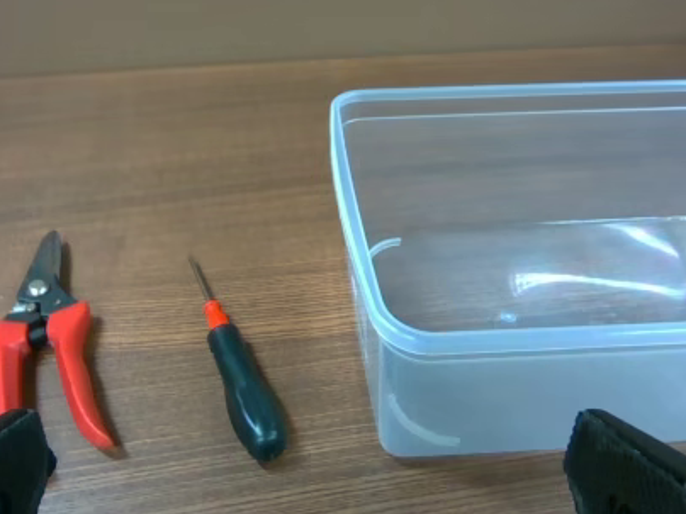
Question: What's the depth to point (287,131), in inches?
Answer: About 18.6 in.

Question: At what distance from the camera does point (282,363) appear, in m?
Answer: About 0.291 m.

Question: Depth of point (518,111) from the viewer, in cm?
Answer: About 32.1 cm.

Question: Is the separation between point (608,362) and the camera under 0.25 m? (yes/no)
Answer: Yes.

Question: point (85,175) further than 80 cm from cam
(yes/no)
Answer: No.

